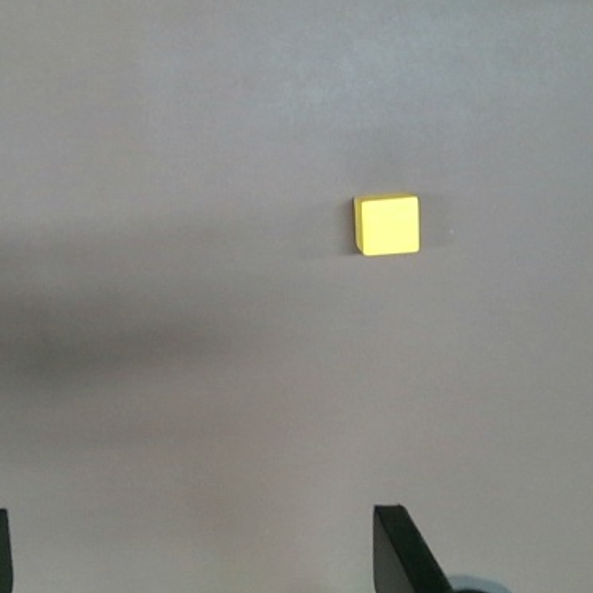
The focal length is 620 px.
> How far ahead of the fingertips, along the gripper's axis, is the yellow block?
0.397 m.
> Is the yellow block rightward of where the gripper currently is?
Yep.
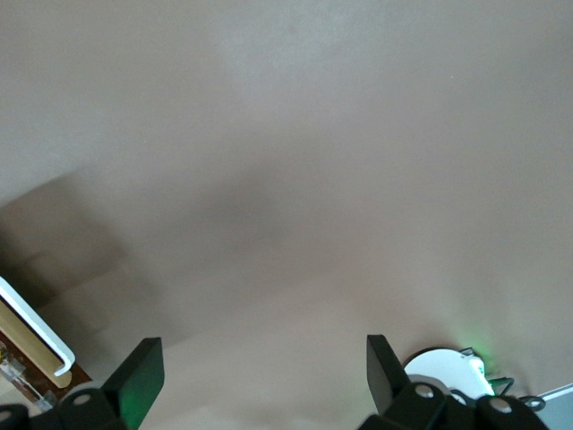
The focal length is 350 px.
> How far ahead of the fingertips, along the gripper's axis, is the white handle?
0.265 m.
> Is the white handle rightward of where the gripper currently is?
Nope.
